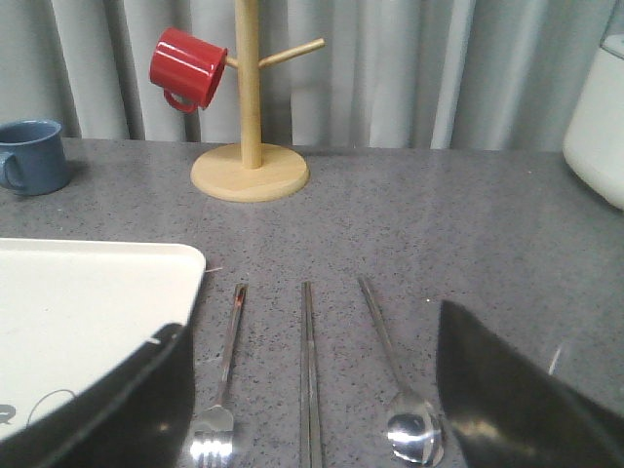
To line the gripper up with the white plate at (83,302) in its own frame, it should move 7.6in to the left and 5.3in down.
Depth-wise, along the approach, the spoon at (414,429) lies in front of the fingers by 6.0in.
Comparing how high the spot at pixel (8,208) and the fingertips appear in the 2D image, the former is higher.
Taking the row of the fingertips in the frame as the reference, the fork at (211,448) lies below it.
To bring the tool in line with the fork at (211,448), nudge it left.
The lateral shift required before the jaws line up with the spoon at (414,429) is 2.6in to the right.
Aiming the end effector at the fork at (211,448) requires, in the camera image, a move down.
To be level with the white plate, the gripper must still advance 10.1in.
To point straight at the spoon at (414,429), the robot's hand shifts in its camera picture down.
